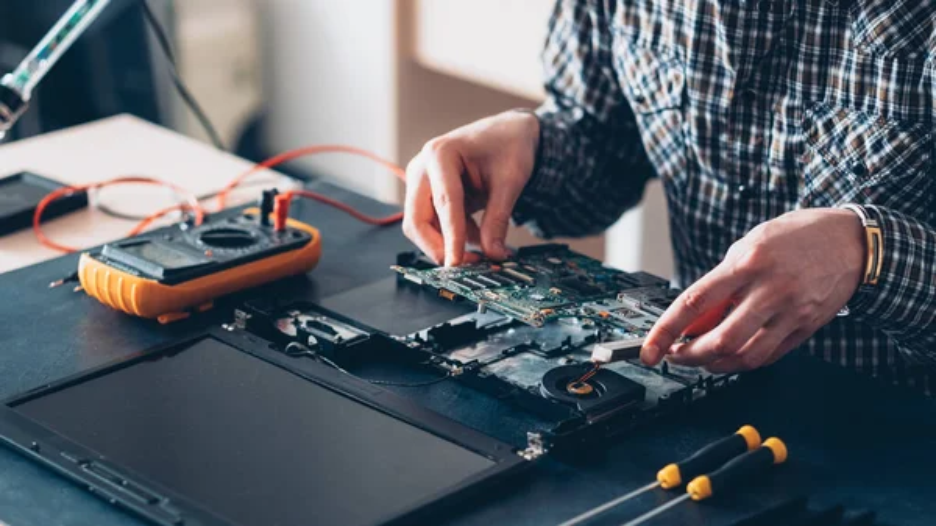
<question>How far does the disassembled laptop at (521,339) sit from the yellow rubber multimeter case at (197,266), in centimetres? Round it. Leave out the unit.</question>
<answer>22</answer>
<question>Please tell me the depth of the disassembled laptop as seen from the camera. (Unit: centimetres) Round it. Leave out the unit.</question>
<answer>124</answer>
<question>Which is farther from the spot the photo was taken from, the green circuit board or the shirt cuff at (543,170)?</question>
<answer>shirt cuff</answer>
